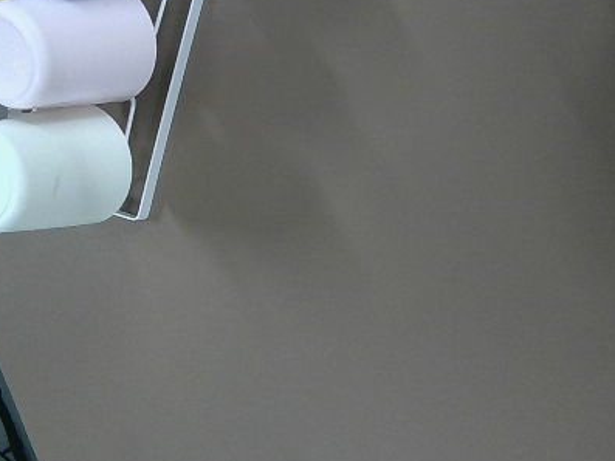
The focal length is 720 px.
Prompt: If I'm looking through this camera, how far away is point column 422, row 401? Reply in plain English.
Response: It's about 18.8 in away.

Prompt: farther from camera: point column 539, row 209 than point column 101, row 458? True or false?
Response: False.

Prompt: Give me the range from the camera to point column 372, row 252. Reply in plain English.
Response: Estimated at 18.9 in.

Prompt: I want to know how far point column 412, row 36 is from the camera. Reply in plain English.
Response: I'd estimate 18.3 in.

